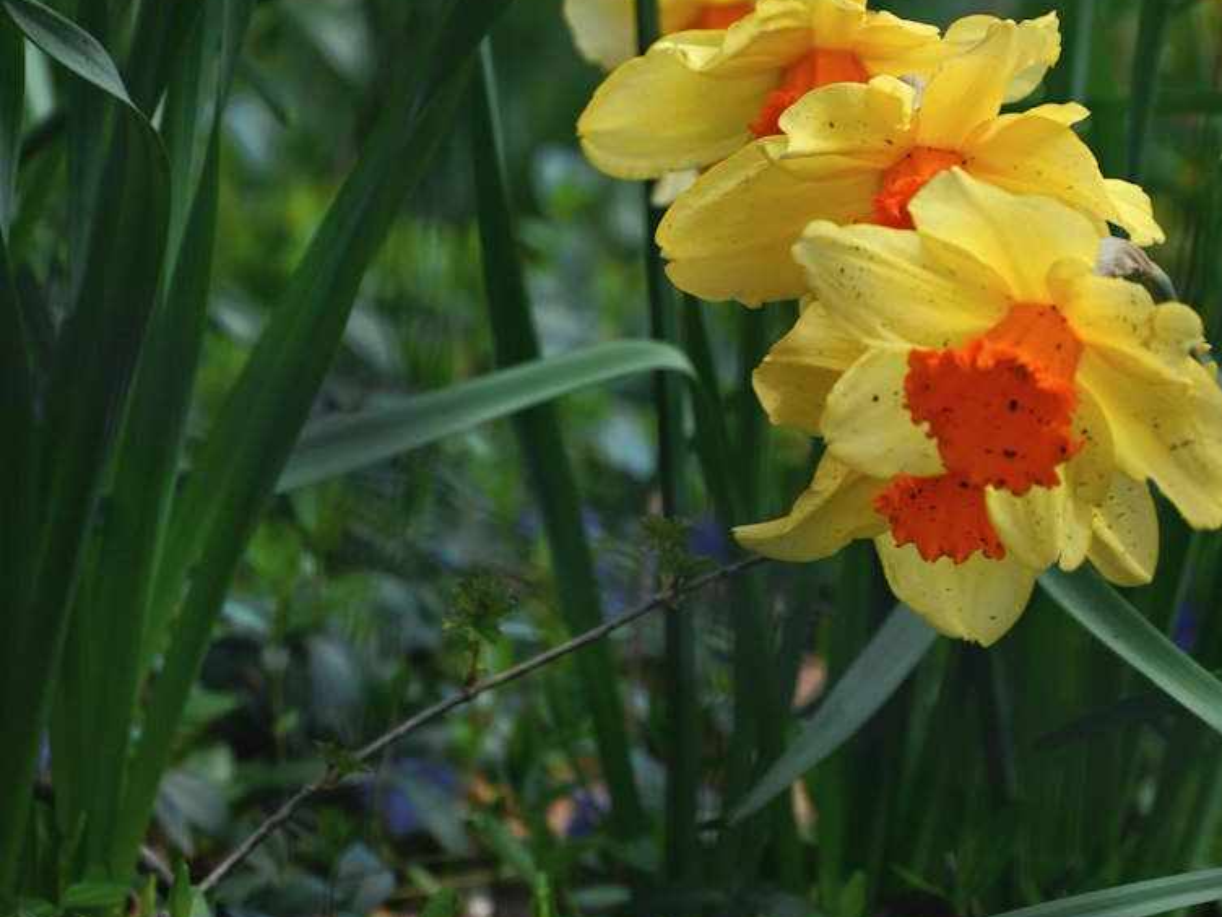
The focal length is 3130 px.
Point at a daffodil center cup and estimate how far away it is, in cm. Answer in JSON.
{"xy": [1001, 399], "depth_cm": 44.4}
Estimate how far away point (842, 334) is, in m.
0.462
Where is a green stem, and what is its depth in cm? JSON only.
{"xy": [662, 404], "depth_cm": 61.7}
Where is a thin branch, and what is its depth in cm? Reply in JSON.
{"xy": [450, 706], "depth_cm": 53.3}
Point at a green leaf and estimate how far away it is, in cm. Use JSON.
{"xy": [1135, 908], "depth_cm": 48.7}
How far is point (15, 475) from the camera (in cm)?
55.0
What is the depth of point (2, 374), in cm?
54.4
